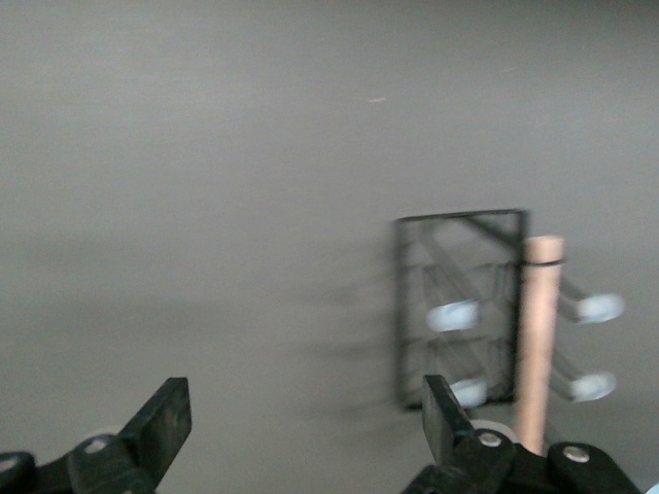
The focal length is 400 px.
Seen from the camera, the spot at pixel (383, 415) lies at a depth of 470 millimeters.
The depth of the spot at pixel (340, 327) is 445 millimeters.
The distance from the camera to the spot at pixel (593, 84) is 387 millimeters.
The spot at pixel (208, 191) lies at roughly 413 millimeters from the camera.
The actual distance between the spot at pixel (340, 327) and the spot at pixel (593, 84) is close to 355 millimeters.
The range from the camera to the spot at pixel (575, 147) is 400 millimeters.
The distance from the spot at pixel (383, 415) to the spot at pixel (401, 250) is 200 millimeters.
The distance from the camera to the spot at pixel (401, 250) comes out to 426 millimeters.
